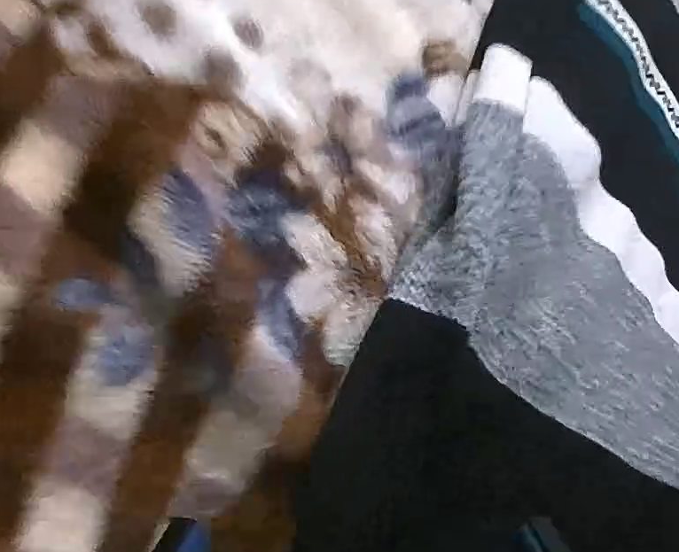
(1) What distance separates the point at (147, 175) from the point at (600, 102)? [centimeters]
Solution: 21.3 cm
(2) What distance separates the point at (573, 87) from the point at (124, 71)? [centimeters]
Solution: 19.0 cm
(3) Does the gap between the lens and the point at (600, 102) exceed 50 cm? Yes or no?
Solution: No.
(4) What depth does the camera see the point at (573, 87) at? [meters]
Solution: Around 0.223 m.
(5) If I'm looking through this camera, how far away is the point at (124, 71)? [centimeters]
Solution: Approximately 12.0 cm.
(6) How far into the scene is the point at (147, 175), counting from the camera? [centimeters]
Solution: Its depth is about 12.2 cm.
